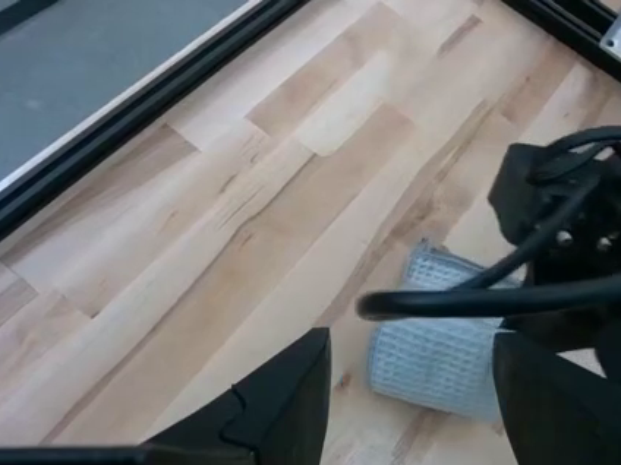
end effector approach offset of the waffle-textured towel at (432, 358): 200 millimetres.
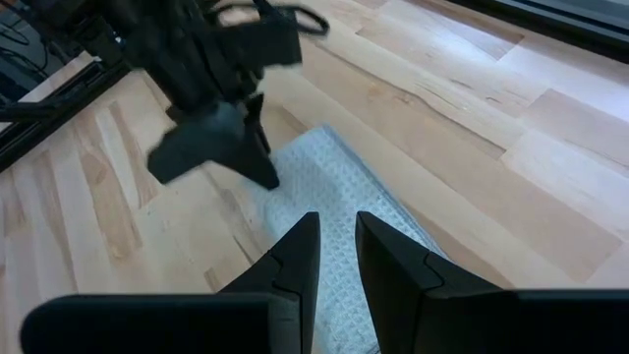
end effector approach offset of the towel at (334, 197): 178 millimetres.
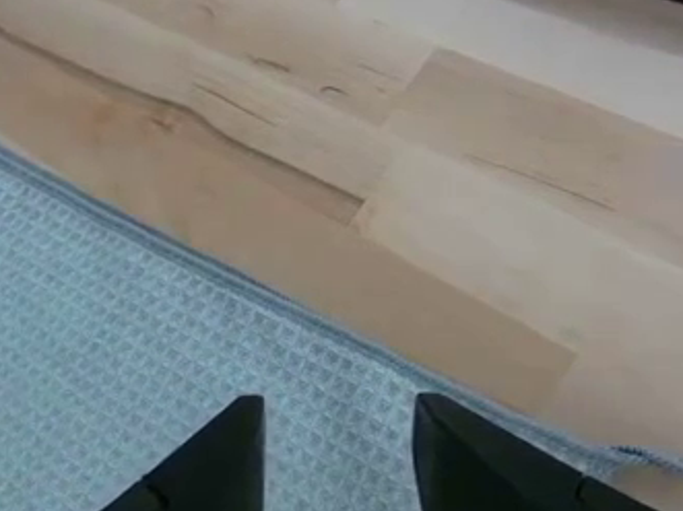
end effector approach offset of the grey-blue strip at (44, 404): 152 millimetres.
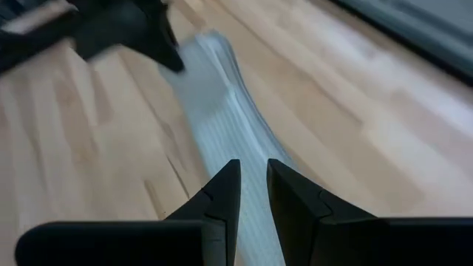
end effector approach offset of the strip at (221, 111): 238 millimetres.
